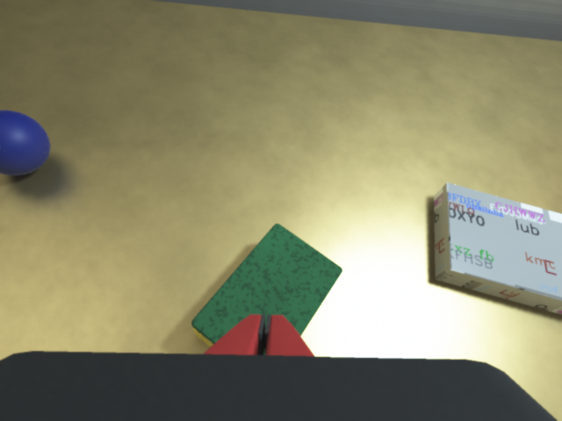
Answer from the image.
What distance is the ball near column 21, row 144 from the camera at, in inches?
11.1 in

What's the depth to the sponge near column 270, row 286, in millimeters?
258 mm

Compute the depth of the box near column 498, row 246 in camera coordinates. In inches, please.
12.5 in

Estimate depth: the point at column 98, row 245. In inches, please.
11.5 in

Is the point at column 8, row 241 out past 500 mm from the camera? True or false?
false

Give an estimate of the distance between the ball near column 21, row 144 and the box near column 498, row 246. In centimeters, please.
43.3 cm

